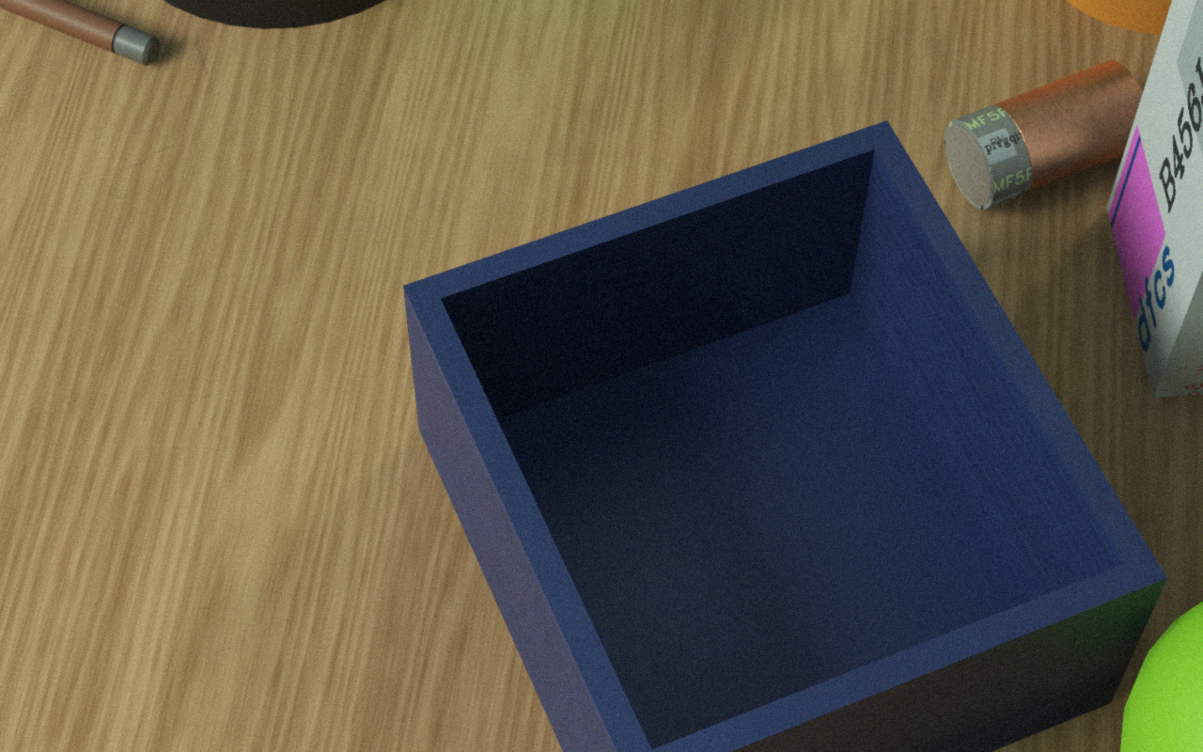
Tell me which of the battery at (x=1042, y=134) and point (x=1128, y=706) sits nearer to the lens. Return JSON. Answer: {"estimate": "point (x=1128, y=706)"}
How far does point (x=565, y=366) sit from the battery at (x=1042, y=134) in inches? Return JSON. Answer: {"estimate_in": 5.7}
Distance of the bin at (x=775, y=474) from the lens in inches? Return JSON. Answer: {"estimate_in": 24.4}
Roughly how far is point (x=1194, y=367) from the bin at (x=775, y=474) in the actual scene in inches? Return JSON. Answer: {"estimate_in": 4.4}
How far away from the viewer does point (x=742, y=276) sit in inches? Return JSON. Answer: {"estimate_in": 24.4}
